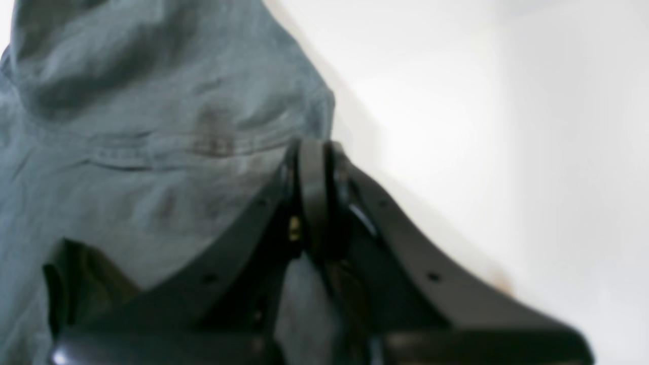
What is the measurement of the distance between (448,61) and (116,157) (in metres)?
0.17

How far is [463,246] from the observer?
10.7 cm

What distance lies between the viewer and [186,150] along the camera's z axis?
0.13 metres

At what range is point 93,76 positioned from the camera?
0.487 ft

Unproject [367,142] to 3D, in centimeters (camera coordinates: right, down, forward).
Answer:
(1.8, -1.8, 12.2)

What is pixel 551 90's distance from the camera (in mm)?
114

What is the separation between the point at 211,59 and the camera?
14.3cm

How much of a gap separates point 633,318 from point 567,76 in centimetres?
9.4

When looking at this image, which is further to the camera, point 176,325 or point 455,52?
point 455,52

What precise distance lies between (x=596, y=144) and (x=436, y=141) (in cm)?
6.0

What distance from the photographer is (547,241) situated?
103 millimetres

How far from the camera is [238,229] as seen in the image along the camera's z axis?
0.07m

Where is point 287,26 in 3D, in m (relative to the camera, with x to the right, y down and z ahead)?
(-0.019, -0.079, 0.141)

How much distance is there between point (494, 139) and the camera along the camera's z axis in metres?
0.11

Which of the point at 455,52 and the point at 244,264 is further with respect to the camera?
the point at 455,52

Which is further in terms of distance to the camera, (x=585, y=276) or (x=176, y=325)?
(x=585, y=276)
